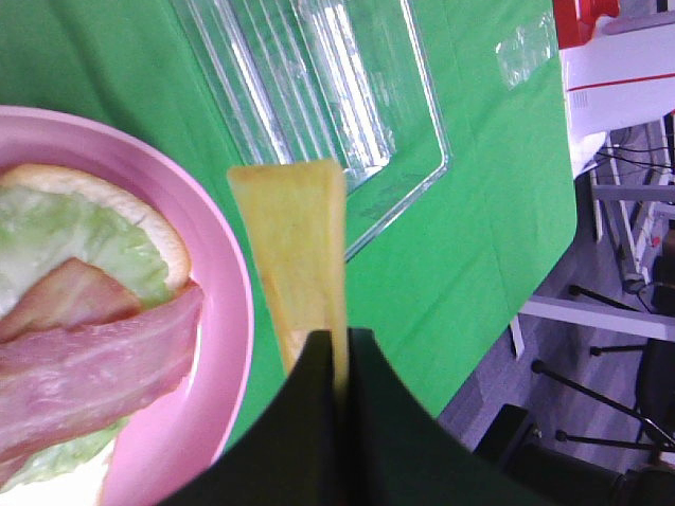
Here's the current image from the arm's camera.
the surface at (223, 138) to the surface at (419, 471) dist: 24.3 cm
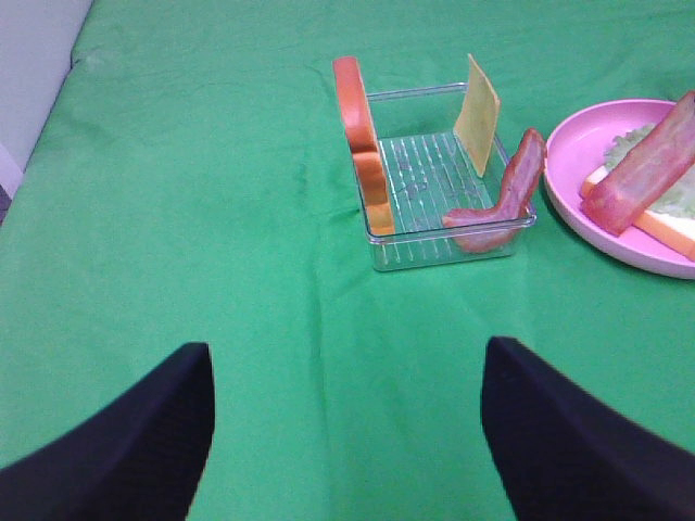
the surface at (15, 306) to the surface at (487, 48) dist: 57.3 cm
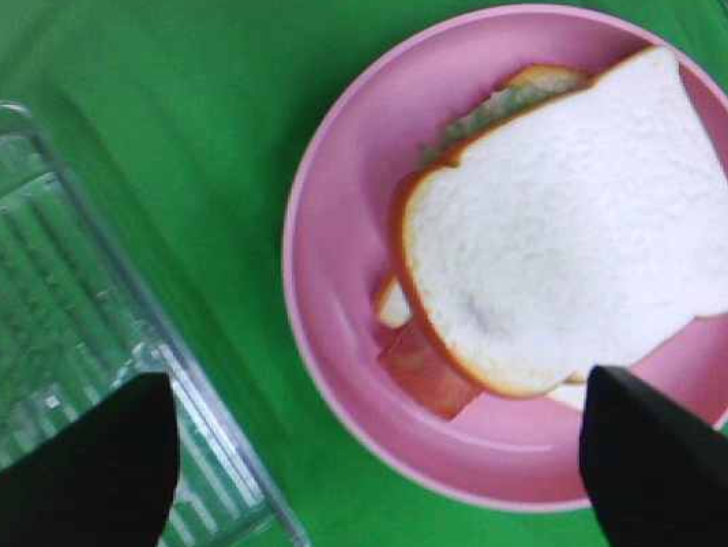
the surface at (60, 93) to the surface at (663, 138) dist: 24.2 cm
